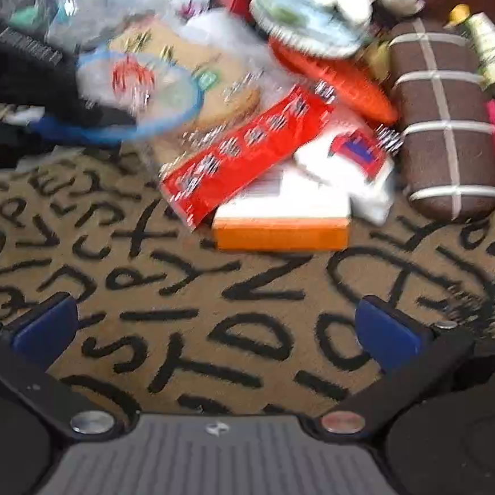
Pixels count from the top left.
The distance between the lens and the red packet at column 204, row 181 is 23 cm.
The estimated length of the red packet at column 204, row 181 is 10 cm.
